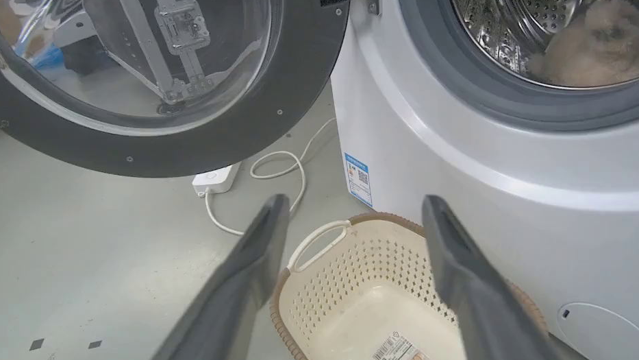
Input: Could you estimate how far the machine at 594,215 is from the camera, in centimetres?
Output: That's 31.2 cm.
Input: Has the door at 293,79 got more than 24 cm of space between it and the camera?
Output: Yep.
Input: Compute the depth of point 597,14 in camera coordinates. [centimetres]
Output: The depth is 36.6 cm.
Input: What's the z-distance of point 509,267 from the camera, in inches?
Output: The depth is 17.5 in.
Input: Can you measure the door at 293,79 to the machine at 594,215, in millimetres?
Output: Approximately 385 mm.
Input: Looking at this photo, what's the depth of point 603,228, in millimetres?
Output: It's 311 mm away.
